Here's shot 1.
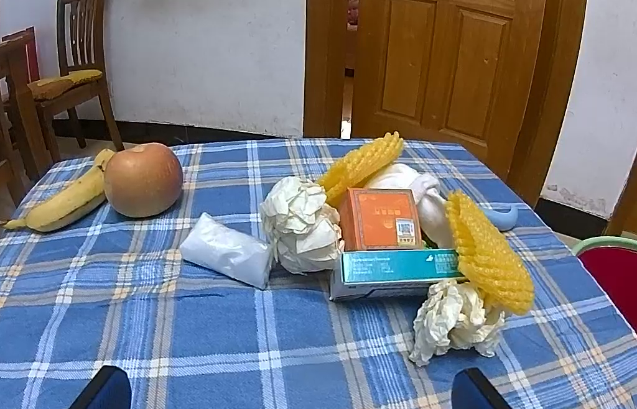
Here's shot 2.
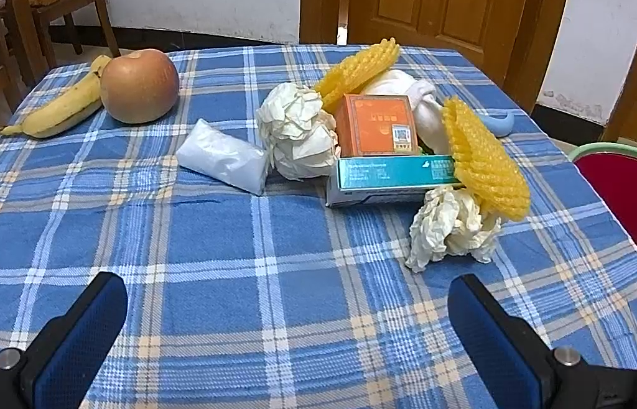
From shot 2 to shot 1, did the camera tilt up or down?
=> Up.
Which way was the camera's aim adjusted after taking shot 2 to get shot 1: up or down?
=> Up.
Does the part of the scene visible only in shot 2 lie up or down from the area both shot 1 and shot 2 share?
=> Down.
